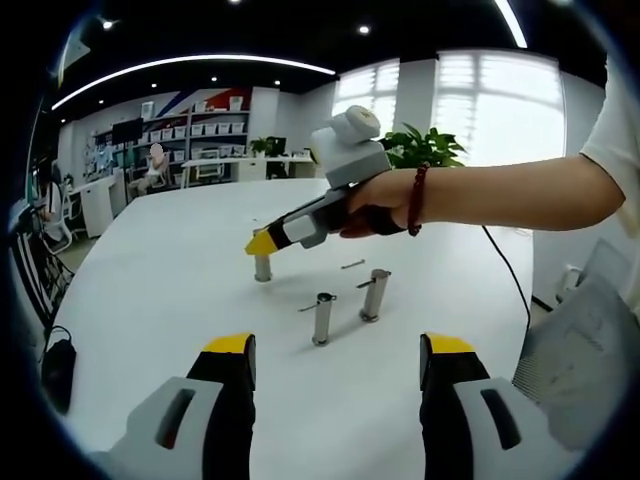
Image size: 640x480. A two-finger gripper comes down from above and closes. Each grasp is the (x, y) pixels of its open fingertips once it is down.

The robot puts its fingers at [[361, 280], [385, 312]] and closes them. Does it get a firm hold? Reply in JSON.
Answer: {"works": true}

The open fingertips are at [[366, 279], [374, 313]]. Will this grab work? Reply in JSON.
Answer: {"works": true}

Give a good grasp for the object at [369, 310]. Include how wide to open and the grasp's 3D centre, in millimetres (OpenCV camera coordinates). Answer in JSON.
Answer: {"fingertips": [[354, 299], [398, 292]], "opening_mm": 59, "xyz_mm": [50, 60, 236]}

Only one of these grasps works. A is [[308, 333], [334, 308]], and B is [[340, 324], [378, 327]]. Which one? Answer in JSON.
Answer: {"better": "A", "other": "misses"}

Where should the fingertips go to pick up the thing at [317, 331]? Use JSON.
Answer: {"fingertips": [[304, 318], [342, 322]]}

